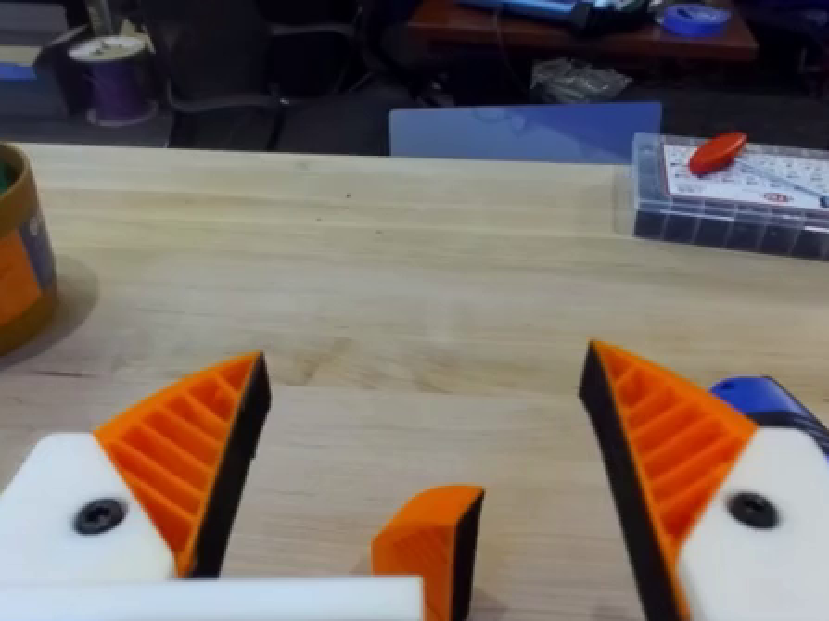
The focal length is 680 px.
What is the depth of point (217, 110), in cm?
158.5
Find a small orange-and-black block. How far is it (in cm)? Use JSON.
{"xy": [427, 544], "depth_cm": 24.7}
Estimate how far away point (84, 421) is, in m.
0.382
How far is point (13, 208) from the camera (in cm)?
38.7
